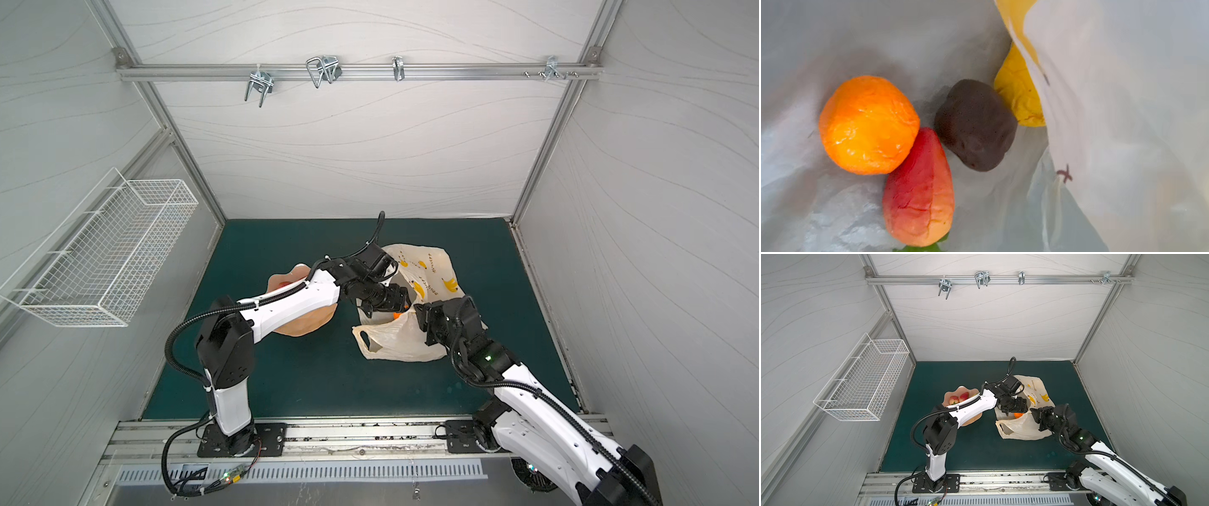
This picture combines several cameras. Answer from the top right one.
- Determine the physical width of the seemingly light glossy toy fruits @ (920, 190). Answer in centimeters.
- About 4.5 centimeters.
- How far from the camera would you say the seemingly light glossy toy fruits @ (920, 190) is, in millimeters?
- 180 millimeters from the camera.
